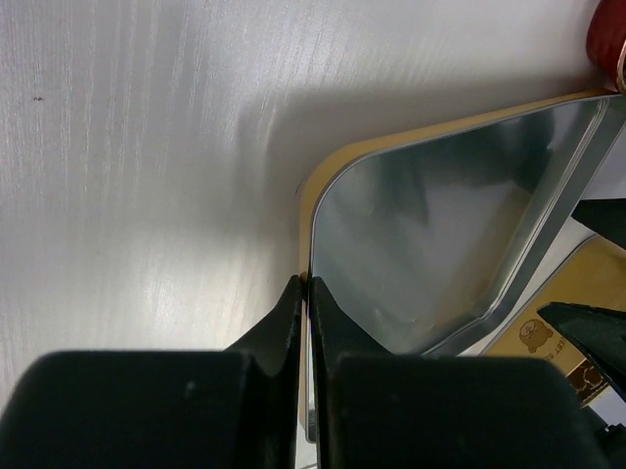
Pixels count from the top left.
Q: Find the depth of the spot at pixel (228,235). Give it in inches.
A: around 6.0 in
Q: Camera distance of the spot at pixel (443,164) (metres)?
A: around 0.179 m
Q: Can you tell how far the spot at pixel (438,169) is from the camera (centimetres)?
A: around 18.0 cm
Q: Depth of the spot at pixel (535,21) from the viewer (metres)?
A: around 0.152 m
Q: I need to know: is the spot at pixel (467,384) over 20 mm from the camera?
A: yep
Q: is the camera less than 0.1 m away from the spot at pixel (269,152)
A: nope
